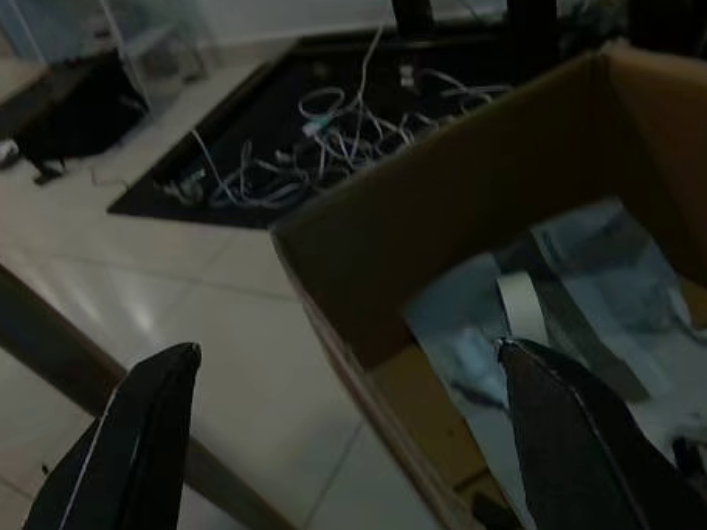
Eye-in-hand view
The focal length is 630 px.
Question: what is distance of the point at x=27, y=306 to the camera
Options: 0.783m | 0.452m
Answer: 0.452m

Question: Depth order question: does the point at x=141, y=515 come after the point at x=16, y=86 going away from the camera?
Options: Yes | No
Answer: No

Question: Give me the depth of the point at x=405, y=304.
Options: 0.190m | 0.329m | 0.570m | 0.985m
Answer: 0.570m

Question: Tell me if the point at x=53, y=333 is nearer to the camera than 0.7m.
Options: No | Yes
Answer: Yes

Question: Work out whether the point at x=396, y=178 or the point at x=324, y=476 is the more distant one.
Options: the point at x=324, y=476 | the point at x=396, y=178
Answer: the point at x=324, y=476

